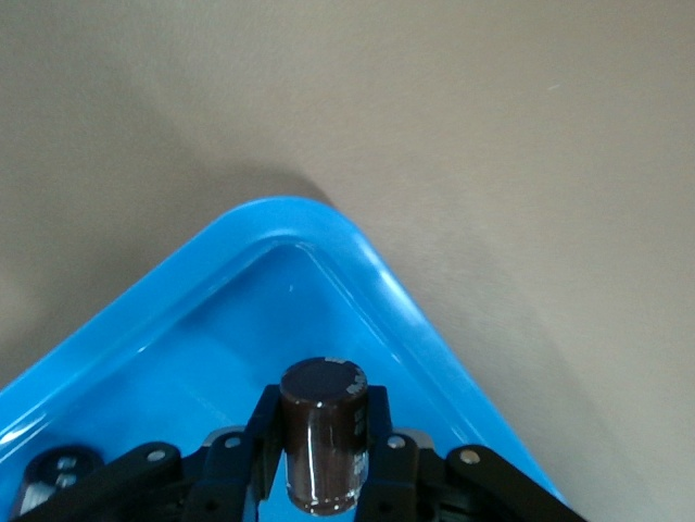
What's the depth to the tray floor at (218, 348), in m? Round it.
Around 0.19 metres.
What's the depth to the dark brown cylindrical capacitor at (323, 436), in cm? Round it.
It's about 13 centimetres away.
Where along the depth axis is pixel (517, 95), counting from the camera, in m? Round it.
Pixel (517, 95) sits about 0.17 metres away.
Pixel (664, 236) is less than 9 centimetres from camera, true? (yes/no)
No
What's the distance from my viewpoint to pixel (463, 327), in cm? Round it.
Roughly 20 centimetres from the viewpoint.
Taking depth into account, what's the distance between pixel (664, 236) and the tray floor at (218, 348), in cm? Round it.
Just about 21 centimetres.
